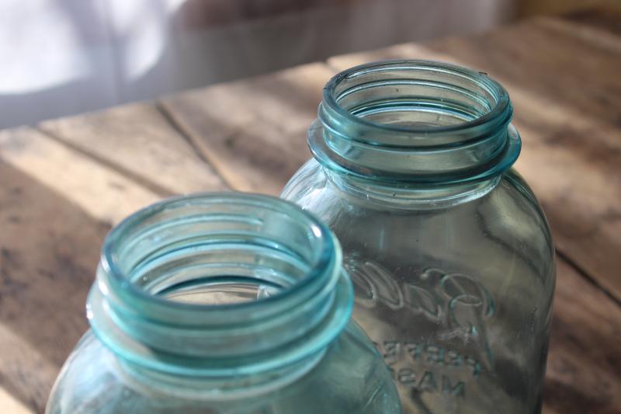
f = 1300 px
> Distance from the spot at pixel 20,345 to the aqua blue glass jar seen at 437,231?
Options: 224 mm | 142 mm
224 mm
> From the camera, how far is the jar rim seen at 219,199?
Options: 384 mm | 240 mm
384 mm
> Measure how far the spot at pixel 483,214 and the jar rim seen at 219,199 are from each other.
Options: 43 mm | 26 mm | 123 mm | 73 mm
123 mm
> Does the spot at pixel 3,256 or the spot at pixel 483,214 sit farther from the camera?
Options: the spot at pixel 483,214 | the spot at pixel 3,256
the spot at pixel 3,256
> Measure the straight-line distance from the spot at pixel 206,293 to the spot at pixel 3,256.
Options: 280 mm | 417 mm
280 mm
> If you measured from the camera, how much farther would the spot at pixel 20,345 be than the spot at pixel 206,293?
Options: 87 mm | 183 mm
183 mm
